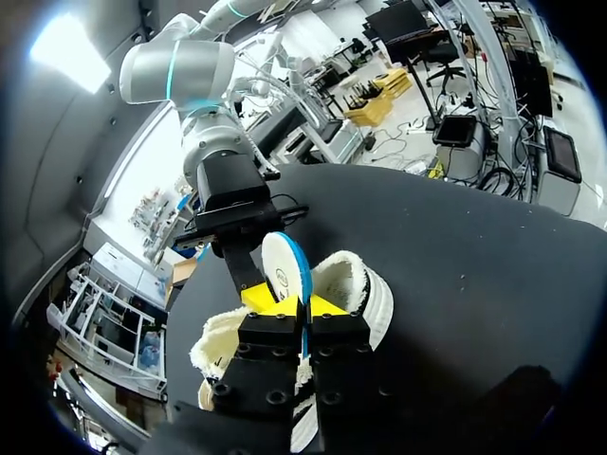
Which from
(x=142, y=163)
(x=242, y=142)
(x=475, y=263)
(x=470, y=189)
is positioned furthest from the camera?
(x=142, y=163)

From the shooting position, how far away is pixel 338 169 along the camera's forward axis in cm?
33.3

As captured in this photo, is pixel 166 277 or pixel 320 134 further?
pixel 166 277

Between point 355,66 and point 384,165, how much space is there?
15.231ft

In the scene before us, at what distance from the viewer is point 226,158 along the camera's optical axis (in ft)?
0.631

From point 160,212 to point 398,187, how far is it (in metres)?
4.848

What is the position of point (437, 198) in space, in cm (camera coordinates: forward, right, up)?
(17.3, 13.6, 2.4)

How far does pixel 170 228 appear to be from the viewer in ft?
11.584

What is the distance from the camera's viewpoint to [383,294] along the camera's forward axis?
12.4 centimetres

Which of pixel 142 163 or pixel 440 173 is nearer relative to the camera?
pixel 440 173

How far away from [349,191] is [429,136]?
1503mm

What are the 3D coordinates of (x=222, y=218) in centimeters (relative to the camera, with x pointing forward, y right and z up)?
(16.1, -7.1, 0.3)

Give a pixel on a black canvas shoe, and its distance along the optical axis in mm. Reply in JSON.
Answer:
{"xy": [358, 285], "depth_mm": 121}

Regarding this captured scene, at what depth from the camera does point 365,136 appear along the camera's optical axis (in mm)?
1758

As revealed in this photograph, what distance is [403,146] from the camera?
141.3 centimetres

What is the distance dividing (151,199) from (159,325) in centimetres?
274.1

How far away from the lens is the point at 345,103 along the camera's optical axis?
2.040 m

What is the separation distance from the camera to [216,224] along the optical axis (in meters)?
0.156

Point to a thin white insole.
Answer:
(282,271)
